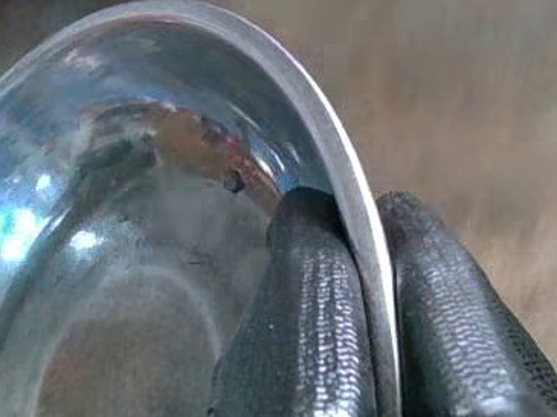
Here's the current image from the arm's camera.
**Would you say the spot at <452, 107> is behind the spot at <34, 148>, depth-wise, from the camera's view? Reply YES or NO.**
YES

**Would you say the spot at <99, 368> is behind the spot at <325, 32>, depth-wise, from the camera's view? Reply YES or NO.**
NO

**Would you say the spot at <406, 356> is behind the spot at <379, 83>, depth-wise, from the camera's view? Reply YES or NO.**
NO

